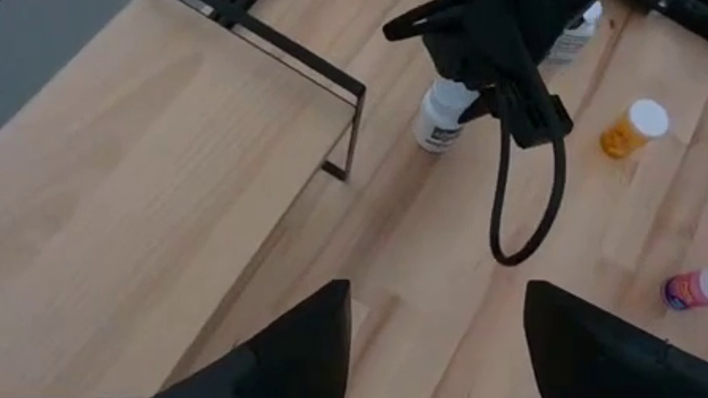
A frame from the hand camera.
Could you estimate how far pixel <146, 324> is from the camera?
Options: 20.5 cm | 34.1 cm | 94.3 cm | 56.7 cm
34.1 cm
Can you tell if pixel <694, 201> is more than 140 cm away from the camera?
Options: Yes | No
No
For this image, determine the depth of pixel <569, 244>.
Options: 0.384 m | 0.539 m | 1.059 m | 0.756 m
0.539 m
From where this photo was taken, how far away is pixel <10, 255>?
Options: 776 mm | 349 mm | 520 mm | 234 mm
349 mm
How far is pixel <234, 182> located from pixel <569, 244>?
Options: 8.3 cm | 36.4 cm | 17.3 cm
36.4 cm
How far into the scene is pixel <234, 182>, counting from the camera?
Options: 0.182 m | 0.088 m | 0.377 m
0.377 m
